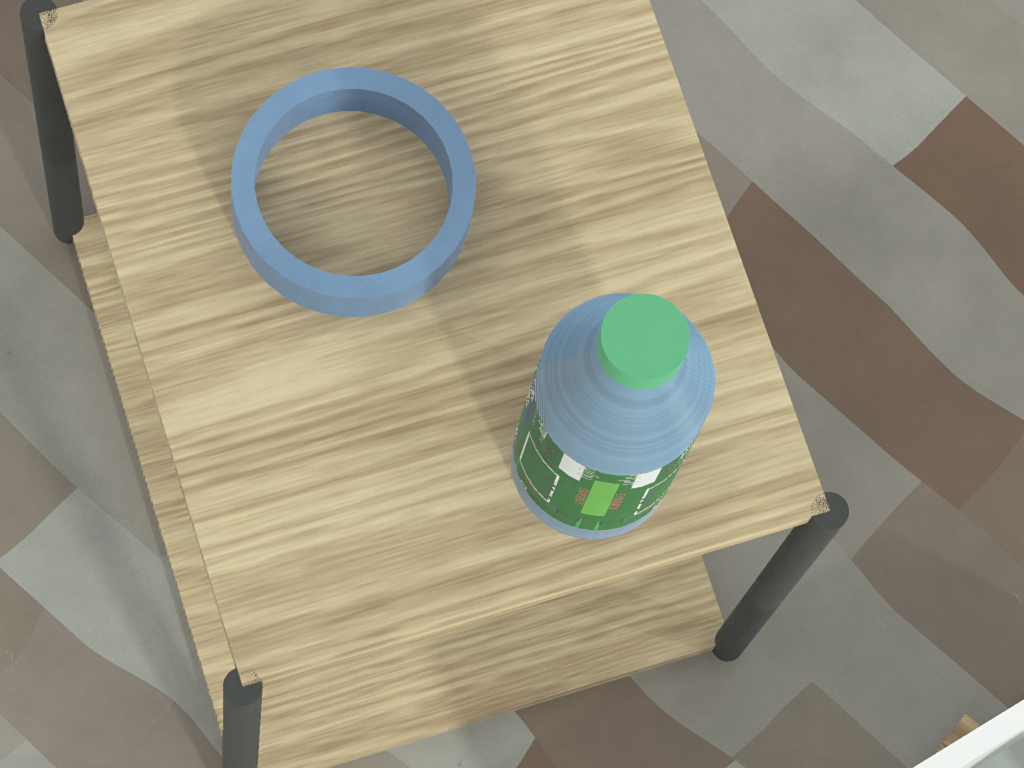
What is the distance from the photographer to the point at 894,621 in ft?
4.92

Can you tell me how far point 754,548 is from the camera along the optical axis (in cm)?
150.4

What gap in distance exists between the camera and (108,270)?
150.2 centimetres

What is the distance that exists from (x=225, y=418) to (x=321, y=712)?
26.5 centimetres

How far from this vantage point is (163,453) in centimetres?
148.1

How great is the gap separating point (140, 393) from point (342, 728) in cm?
18.2

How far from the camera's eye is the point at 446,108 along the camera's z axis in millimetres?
1269

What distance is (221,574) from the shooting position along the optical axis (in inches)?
47.63

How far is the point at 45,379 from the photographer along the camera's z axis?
1.50 meters

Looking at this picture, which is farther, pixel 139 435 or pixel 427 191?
pixel 139 435

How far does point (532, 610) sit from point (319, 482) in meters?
0.27

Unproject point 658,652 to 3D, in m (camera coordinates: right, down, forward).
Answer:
(0.067, 0.123, 1.475)

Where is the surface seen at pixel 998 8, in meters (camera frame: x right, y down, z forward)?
(0.240, -0.186, 1.591)

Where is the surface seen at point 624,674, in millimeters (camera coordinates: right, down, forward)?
(52, 133, 1474)

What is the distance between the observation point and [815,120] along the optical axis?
1.57m

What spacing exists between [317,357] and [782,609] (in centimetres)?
34.8

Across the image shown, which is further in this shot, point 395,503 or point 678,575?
point 678,575

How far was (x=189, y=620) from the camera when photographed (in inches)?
57.49

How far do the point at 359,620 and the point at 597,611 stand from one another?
0.936 feet

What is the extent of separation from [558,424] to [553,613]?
37.1 centimetres
